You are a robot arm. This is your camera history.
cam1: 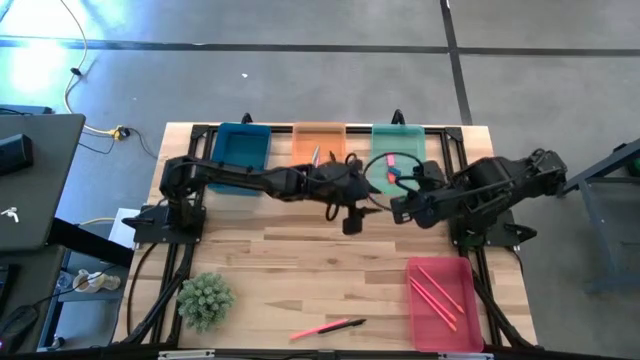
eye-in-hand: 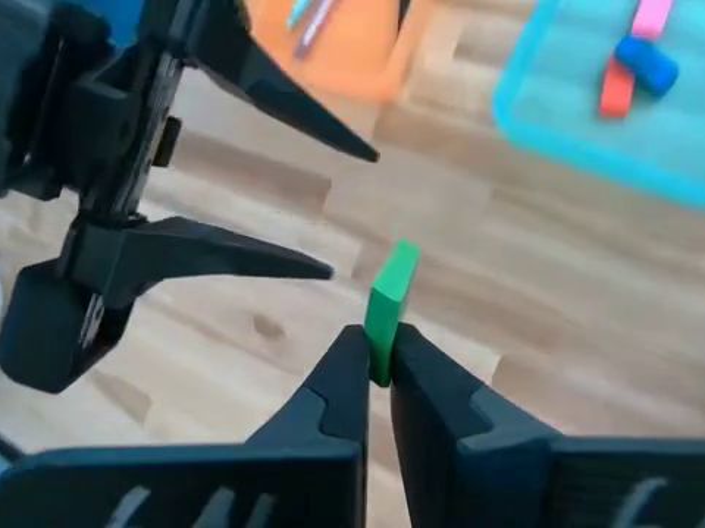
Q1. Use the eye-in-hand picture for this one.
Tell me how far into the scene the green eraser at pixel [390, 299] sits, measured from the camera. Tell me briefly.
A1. I'd say 9.5 cm.

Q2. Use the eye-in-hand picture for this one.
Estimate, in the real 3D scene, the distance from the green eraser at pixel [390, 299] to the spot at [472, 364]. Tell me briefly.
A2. Approximately 32.4 cm.

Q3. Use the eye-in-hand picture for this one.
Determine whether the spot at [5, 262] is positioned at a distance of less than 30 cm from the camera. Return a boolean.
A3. false

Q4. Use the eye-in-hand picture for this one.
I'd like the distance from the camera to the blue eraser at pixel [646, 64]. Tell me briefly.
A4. Maybe 36.4 cm.

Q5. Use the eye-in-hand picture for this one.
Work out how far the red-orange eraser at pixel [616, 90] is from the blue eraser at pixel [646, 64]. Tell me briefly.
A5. About 2.5 cm, straight-line.

